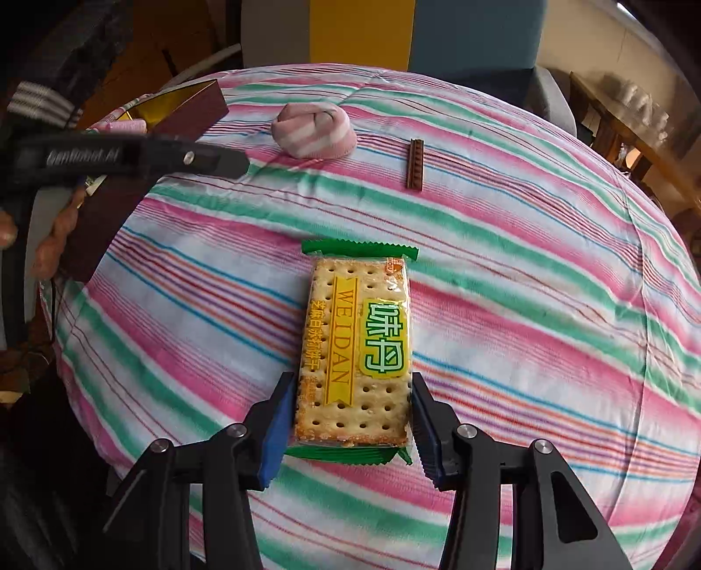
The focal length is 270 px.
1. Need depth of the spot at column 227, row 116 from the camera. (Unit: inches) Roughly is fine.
roughly 10 in
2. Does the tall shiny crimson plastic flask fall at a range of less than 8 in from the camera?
not found
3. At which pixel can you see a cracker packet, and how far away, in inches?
column 355, row 347, 4 in
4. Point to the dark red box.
column 193, row 112
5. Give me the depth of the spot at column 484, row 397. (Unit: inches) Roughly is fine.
roughly 5 in
